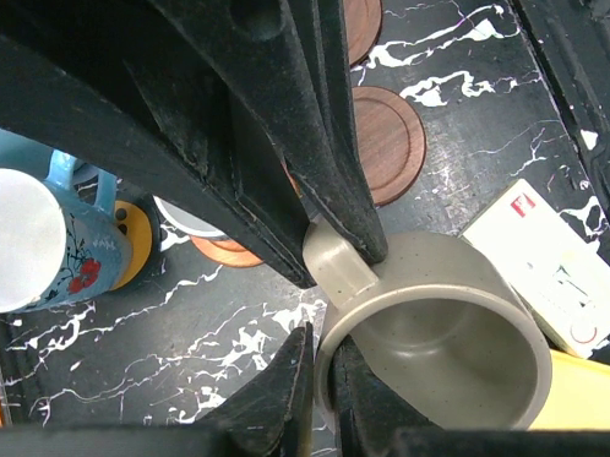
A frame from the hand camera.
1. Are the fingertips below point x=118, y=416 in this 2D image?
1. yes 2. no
2
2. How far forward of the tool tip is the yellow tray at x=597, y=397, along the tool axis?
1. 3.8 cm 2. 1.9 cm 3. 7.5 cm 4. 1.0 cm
3
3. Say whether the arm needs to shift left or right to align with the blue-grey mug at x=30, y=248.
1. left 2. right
1
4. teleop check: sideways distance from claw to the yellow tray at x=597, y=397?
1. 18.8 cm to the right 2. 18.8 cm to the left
1
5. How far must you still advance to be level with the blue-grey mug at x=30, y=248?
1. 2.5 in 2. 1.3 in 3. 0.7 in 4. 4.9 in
4
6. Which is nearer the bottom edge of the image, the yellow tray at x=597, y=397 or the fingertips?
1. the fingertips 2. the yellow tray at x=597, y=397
2
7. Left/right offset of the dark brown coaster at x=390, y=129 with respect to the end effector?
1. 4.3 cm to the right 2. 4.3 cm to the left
1
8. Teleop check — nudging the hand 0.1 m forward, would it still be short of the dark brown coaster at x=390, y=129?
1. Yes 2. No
1
